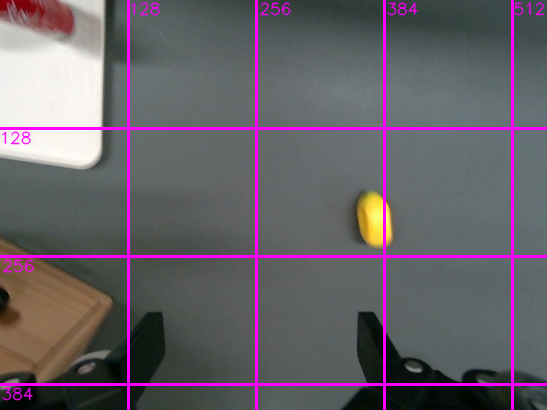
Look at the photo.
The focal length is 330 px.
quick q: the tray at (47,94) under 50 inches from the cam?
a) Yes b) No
a
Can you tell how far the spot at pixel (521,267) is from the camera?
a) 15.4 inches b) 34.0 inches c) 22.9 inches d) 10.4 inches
c
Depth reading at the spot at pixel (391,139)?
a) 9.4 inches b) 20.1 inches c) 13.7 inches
b
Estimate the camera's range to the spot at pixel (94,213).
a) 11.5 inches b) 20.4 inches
b
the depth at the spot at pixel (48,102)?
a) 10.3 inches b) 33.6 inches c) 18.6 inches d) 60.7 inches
c
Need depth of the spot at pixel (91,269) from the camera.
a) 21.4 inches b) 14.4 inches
a
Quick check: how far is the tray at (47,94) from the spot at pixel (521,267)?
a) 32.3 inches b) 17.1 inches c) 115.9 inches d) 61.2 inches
a
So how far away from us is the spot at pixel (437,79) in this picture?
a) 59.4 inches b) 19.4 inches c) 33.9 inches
b
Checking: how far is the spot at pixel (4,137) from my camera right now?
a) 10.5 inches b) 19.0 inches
b
